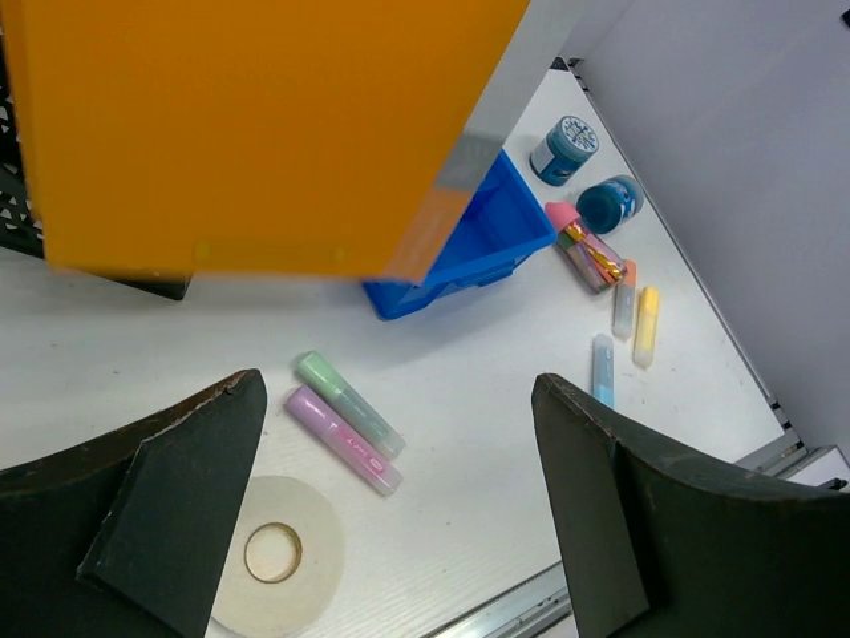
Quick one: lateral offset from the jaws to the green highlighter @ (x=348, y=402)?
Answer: 0.053 metres to the left
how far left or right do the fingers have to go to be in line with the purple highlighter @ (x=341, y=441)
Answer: 0.056 metres to the left
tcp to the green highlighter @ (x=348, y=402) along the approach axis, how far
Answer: 0.150 metres
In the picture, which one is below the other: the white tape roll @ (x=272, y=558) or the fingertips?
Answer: the white tape roll @ (x=272, y=558)
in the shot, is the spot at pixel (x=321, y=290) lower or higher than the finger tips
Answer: higher
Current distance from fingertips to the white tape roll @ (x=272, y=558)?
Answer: 0.299 metres
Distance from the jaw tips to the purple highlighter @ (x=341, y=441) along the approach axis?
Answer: 0.116 metres
